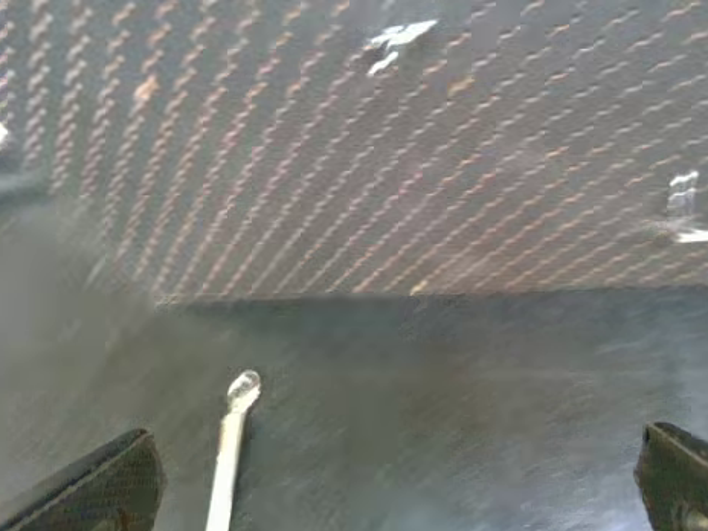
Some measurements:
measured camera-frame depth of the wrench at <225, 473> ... 0.391m.
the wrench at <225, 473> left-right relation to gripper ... Left.
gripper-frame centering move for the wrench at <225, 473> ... Left 0.143m, down 0.241m.
